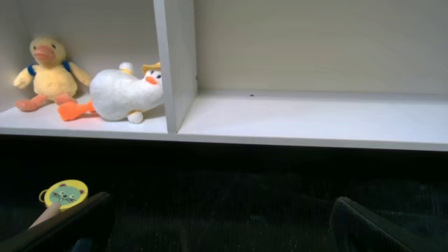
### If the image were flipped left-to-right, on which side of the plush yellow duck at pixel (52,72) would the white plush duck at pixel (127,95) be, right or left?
left

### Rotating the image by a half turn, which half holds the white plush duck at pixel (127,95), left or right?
right

